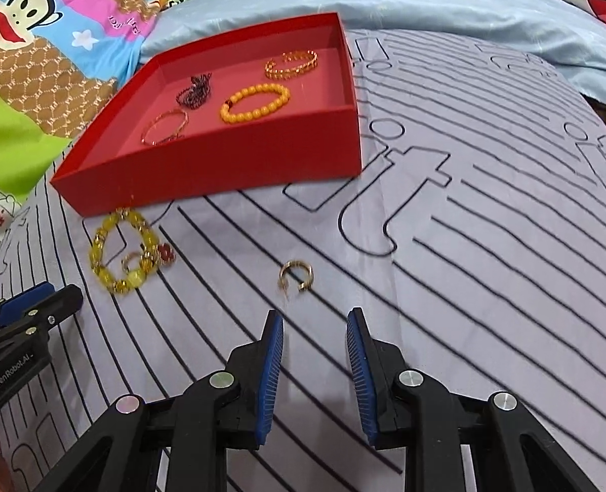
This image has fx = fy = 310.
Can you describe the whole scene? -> An open red box holding several bracelets or similar pieces of jewelry sits on a grey cloth with black stripes and line drawings. A yellow beaded bracelet and a small gold hoop lie on the cloth in front of it. Black gripper fingers with blue pads reach in from the bottom, part of another gripper shows at the left, and colorful and light blue fabrics are in the background.
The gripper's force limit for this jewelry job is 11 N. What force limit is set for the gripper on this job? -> The gripper's force limit is 11 N.
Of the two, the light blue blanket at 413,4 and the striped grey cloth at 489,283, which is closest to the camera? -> The striped grey cloth is closer.
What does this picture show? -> A black gripper with blue finger pads is over a striped grey cloth, facing a small gold hoop, with a yellow beaded bracelet and an open red box of jewelry nearby.
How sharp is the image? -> Fairly clear, slightly soft
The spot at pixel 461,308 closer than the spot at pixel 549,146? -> yes
